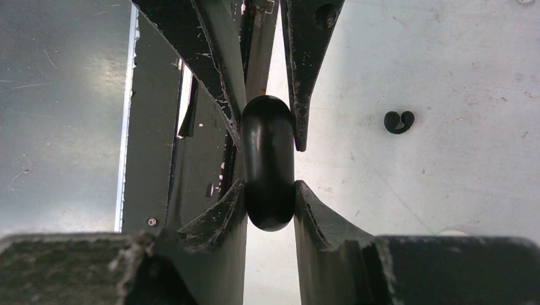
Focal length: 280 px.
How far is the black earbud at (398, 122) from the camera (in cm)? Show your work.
Real size ≈ 2.6 cm
Endpoints: (384, 122), (413, 122)
Size in the image = 413 - 384 = 29 px
Distance = focal length * real size / size in the image = 280 * 2.6 / 29 = 25.1 cm
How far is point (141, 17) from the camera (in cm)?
29.6
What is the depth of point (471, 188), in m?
0.258
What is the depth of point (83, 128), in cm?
32.6
